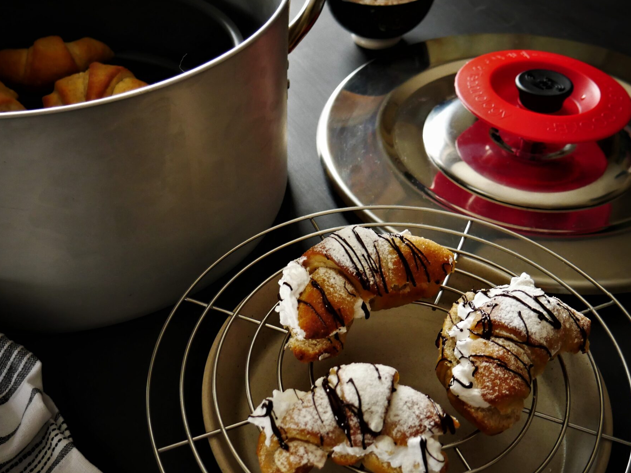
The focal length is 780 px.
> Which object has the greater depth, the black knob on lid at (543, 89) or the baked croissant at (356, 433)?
black knob on lid
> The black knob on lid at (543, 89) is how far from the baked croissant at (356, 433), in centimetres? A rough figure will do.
25
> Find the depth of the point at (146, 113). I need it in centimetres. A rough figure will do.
31
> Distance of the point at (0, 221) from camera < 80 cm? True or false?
True.
